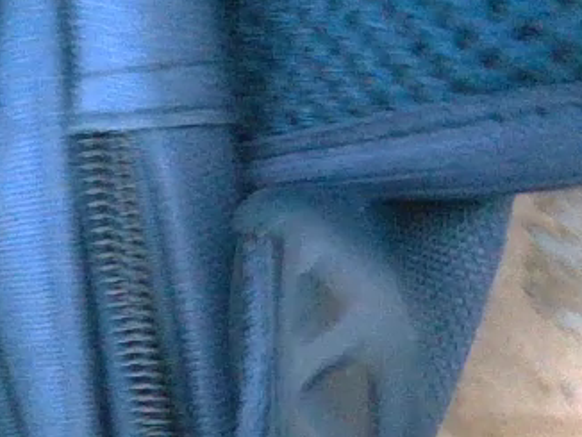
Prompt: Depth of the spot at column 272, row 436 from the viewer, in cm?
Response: 6.7 cm.

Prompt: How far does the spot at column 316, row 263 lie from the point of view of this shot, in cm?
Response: 6.7 cm.

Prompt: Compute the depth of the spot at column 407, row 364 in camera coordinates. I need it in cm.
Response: 6.6 cm.

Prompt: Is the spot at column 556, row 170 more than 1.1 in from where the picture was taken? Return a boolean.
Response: True

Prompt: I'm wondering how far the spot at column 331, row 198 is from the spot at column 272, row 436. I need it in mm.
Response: 24 mm.

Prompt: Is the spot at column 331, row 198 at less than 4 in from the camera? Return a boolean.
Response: True

